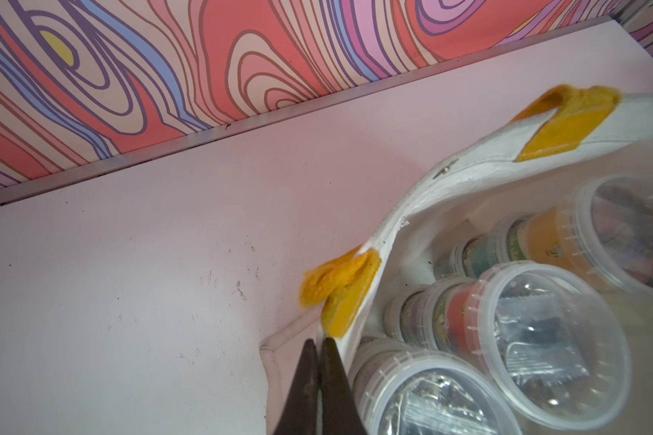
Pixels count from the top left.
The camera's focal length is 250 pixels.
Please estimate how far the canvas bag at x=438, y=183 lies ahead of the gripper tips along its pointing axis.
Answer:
0.053 m
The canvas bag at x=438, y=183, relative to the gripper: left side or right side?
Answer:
right
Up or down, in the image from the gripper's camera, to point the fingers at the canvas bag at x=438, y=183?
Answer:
up
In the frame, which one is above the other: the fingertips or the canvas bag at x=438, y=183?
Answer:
the canvas bag at x=438, y=183
